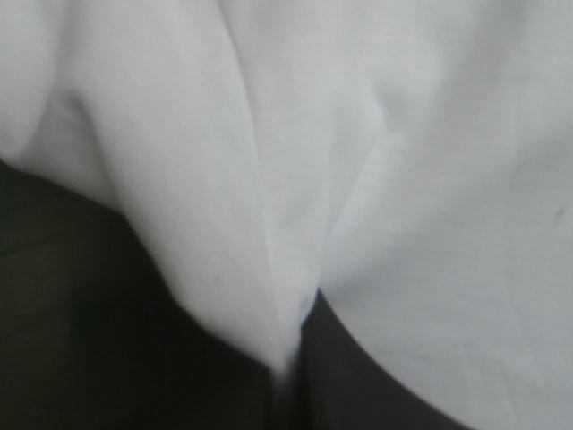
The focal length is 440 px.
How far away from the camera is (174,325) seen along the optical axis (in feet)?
0.371

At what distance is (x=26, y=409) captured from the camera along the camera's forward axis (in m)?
0.110

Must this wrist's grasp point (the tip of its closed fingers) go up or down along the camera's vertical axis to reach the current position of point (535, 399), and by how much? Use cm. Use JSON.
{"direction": "down", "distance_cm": 3.0}

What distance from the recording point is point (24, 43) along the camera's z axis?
102 millimetres

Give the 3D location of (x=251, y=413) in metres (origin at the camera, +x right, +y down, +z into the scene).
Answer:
(-0.004, 0.031, 0.062)

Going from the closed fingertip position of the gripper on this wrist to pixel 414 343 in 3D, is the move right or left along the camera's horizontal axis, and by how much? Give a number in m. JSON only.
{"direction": "right", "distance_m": 0.036}

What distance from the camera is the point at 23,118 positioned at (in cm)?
10.3

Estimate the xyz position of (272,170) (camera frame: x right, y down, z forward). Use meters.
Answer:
(-0.003, -0.006, 0.115)

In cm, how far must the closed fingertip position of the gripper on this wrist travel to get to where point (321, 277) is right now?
1.2

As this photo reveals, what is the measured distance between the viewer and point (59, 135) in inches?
4.09

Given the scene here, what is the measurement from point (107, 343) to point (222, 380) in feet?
0.176

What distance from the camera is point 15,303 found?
4.26 inches

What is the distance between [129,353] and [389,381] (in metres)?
0.070

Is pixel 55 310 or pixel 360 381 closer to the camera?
pixel 360 381

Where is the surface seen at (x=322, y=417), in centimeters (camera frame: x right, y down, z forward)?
(0.5, 3.1, 6.1)

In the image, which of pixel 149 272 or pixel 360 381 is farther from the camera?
pixel 149 272

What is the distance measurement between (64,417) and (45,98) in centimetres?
7.8

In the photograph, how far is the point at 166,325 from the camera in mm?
113

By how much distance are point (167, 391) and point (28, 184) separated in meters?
0.067

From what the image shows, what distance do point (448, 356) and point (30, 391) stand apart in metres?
0.111

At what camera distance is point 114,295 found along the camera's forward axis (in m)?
0.111

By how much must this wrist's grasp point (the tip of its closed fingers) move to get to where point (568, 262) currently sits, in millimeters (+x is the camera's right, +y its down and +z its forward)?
(82, -11, 10)

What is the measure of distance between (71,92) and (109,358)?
0.065m

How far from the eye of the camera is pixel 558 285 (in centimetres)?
13.1
